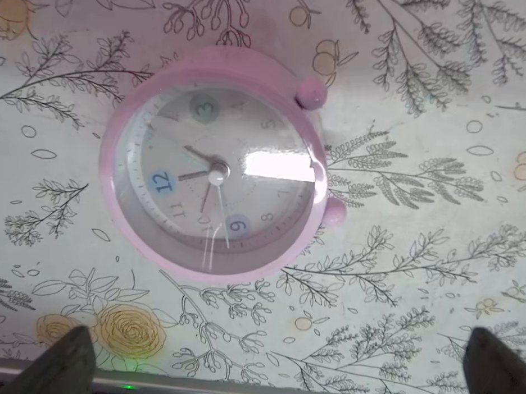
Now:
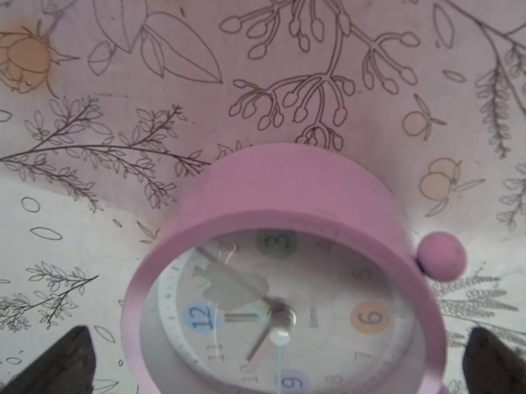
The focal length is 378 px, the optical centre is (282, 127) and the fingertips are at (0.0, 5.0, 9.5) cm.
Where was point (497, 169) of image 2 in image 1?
[364, 42]
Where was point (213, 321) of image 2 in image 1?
[171, 184]
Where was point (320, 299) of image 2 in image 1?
[243, 151]
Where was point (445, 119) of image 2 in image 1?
[319, 9]
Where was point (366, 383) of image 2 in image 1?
[290, 216]
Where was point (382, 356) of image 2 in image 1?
[297, 190]
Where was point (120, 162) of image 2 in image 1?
[91, 84]
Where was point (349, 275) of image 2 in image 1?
[259, 127]
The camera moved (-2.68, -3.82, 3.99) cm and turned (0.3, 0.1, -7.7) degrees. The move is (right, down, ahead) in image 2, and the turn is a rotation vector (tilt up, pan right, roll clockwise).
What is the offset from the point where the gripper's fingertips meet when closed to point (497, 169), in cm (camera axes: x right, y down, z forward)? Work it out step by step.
Match in image 1: (364, 42)
Lens distortion: small
With the camera's turn undone = (364, 42) rotated by (-0.3, -0.1, 7.7) degrees = (374, 56)
Disparity in x = 374 - 497 = -123 px
Pixels from centre = 374 - 282 = 92 px
Depth = (focal length * move right - pixels from centre * move ahead) / disparity = (378 * (-2.68) - 92 * 3.99) / (-123) = (-1013.04 - 367.08) / (-123) = -1380.12 / (-123) = 11.2 cm
Right of the camera = (x - centre x) * depth / focal length = (497 - 282) * 11.2 / 378 = 6.4 cm
Down from the camera = (y - centre y) * depth / focal length = (169 - 127) * 11.2 / 378 = 1.2 cm
Offset = (right, down, depth) - fingertips = (6.4, 1.2, 11.2) - (0.0, 5.0, 9.5) = (6.4, -3.8, 1.7) cm
If I closed now, would that point be between the fingertips? no
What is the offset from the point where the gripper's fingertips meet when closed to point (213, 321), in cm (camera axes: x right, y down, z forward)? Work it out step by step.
Match in image 1: (171, 184)
Lens distortion: small
With the camera's turn undone = (171, 184) rotated by (-0.3, -0.1, 7.7) degrees = (163, 171)
Disparity in y = 171 - 321 = -150 px
Pixels from centre = 171 - 127 = 44 px
Depth = (focal length * move down - pixels from centre * move ahead) / disparity = (378 * (-3.82) - 44 * 3.99) / (-150) = (-1443.96 - 175.56) / (-150) = -1619.52 / (-150) = 10.8 cm
Right of the camera ~ -2.0 cm
Down from the camera ~ 5.2 cm
Offset = (right, down, depth) - fingertips = (-2.0, 5.2, 10.8) - (0.0, 5.0, 9.5) = (-2.0, 0.2, 1.3) cm
If I closed now, would that point be between the fingertips? maybe
